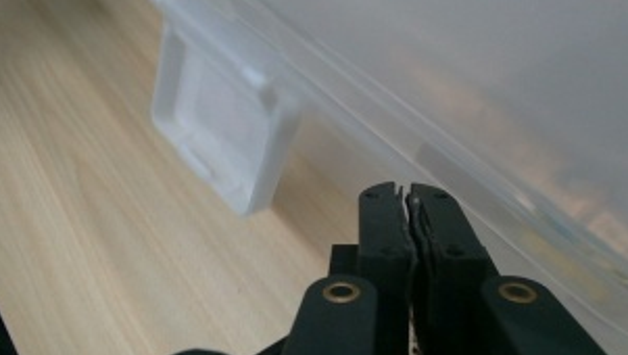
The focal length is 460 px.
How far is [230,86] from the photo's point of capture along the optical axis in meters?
0.162

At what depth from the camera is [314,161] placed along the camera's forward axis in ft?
0.770

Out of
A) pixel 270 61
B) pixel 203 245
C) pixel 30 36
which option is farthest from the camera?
pixel 30 36

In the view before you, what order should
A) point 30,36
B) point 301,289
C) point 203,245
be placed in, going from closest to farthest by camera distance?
point 301,289, point 203,245, point 30,36

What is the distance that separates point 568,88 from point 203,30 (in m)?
0.168

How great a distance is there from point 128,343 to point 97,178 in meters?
0.093

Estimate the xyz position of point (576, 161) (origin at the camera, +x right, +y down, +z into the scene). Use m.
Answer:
(0.120, -0.007, 0.195)

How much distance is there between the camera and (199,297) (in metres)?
0.216

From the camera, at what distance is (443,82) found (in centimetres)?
22.8

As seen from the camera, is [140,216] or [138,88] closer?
[140,216]

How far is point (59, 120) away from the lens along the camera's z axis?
0.285 metres

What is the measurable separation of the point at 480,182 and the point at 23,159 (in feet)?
0.825

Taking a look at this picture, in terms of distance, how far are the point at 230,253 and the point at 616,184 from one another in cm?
18.0

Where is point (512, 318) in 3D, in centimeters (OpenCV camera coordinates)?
(3.0, 2.1, 6.5)

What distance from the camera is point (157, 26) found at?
1.019 ft

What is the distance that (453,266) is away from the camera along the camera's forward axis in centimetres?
7.6

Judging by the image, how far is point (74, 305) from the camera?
22.7 centimetres

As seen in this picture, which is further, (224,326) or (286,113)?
(224,326)

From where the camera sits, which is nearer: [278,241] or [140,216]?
[278,241]

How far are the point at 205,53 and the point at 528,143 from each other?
14.8cm

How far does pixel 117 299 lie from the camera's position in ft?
0.735

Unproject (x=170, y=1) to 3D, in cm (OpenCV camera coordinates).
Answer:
(-4.7, -5.8, 15.7)
